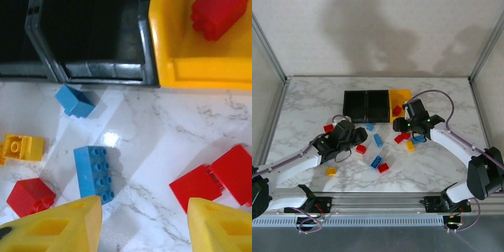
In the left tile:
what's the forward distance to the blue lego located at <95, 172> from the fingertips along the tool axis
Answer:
4.2 in
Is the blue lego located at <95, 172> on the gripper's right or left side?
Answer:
left
